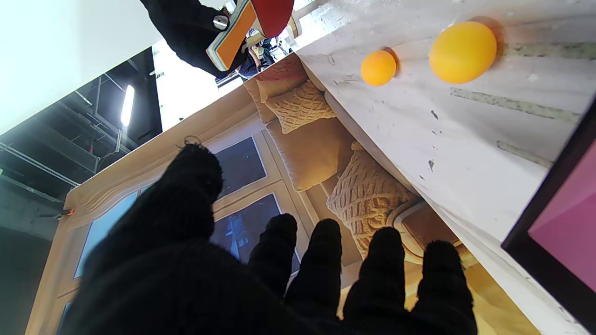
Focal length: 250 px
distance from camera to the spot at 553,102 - 152 mm
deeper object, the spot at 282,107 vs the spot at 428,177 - the spot at 282,107
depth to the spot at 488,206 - 274 mm
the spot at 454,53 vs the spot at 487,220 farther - the spot at 487,220
